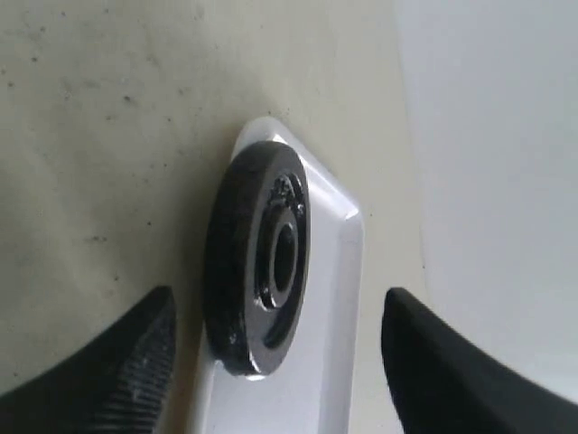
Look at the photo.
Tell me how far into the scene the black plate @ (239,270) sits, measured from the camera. ~0.138 m
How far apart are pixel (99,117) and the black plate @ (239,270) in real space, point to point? ~0.060 m
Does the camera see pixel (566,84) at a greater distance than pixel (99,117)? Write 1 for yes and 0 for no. 1
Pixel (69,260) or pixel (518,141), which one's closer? pixel (69,260)
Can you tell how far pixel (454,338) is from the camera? ~0.091 m
